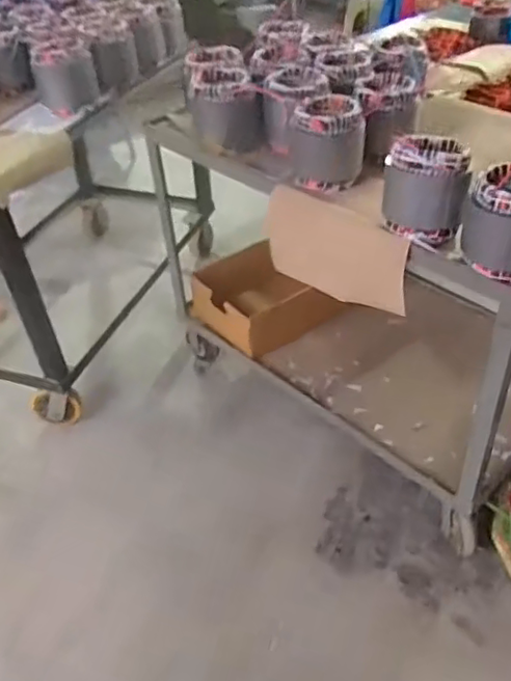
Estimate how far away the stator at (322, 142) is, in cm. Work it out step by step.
Opposite edges: (327, 93), (327, 190)
Actual size ≈ 20.7 cm
Apparent size = 190 - 93 = 97 px
Focal length ≈ 630 px
Distance from the camera = focal length × actual size / apparent size = 630 × 20.7 / 97 = 134.4 cm
